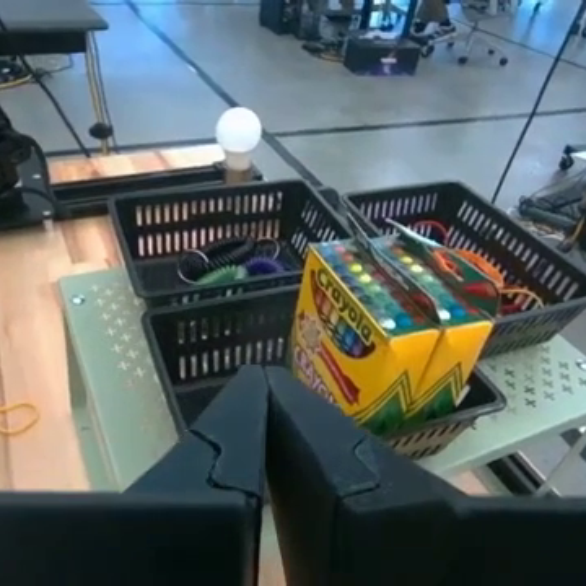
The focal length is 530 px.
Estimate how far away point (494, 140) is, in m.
3.244
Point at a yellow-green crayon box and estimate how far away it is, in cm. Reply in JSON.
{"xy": [384, 358], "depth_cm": 21.7}
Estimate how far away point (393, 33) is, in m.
4.290
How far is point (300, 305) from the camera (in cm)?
27.7
